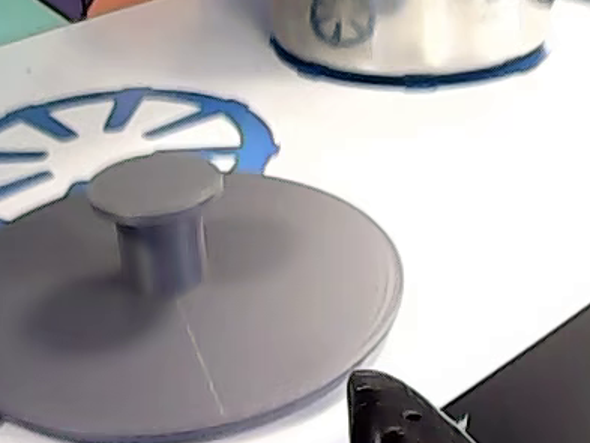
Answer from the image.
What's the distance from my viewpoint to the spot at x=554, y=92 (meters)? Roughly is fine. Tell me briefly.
About 0.28 m.
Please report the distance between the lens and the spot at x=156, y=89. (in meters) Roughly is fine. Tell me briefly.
0.31 m, roughly.
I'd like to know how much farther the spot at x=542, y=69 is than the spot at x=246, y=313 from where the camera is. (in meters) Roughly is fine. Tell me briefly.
0.12 m.
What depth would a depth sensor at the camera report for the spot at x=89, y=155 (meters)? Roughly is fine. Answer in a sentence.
The depth is 0.26 m.
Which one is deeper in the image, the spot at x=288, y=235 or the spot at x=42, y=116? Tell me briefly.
the spot at x=42, y=116
